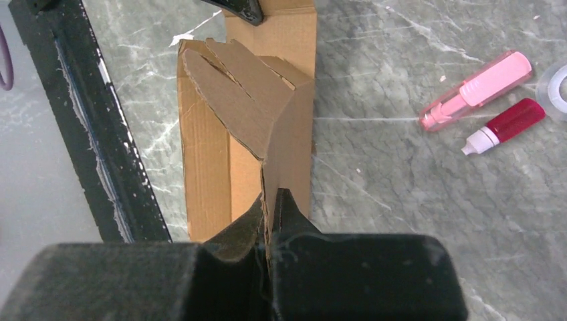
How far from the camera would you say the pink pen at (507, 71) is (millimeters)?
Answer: ~220 mm.
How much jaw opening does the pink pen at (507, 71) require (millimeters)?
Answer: ~24 mm.
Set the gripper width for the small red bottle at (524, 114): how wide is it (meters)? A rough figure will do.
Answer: ~0.02 m.
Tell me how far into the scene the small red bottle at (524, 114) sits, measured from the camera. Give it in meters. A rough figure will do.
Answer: ~0.22 m.
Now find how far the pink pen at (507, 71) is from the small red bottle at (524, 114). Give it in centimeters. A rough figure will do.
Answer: ~3 cm.
